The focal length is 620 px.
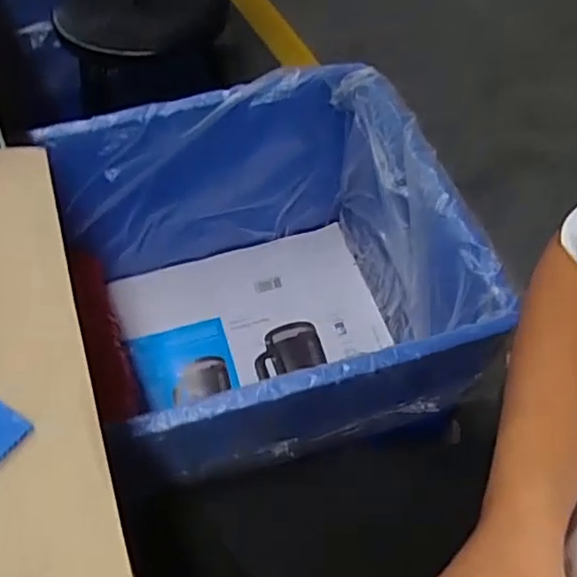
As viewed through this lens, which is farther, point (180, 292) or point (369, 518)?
point (180, 292)

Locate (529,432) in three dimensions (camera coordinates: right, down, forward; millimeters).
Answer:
(144, 87, 377)

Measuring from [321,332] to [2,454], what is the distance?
599 mm

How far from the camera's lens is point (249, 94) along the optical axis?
2.472 feet

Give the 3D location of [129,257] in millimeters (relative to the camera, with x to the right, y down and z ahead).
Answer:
(-228, -44, 883)

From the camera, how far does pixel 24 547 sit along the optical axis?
304 mm

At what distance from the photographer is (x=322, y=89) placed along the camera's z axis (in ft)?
2.550

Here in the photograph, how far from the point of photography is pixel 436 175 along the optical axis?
65.9 centimetres

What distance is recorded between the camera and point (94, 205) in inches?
31.25

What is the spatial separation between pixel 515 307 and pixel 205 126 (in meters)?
0.420

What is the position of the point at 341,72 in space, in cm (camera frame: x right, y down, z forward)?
(6.3, -26.0, 76.4)

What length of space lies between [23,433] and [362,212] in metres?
0.598

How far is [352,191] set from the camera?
0.859 m

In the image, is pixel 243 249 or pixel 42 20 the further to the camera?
pixel 42 20

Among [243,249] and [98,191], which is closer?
[98,191]

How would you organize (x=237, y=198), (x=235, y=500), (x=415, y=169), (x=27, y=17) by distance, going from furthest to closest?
(x=27, y=17)
(x=237, y=198)
(x=415, y=169)
(x=235, y=500)

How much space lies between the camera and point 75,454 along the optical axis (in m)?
0.333

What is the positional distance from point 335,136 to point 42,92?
766 mm

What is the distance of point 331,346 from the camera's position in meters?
0.878

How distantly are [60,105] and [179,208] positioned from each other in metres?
0.653

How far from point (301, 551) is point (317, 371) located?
0.153 meters

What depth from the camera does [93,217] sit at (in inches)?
31.83

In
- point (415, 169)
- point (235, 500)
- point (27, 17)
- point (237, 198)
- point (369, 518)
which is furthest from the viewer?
point (27, 17)
